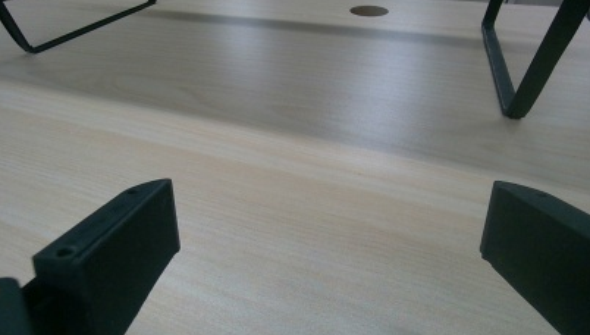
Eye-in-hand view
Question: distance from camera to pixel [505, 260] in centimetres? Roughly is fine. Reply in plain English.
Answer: I'd estimate 9 cm.

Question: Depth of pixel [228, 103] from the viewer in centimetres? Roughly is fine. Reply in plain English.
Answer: About 31 cm.

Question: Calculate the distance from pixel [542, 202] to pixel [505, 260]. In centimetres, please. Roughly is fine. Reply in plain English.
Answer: My estimate is 2 cm.

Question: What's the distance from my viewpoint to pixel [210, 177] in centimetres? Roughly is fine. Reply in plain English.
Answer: Looks like 23 cm.

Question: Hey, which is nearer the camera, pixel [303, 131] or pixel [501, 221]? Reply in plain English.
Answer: Pixel [501, 221] is in front.

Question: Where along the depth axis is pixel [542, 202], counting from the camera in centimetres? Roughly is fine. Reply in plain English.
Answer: Around 8 cm.

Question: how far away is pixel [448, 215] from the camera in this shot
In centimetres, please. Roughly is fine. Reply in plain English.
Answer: Around 20 cm.

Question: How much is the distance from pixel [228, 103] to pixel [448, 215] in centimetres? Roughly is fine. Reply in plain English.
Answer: Somewhere around 21 cm.

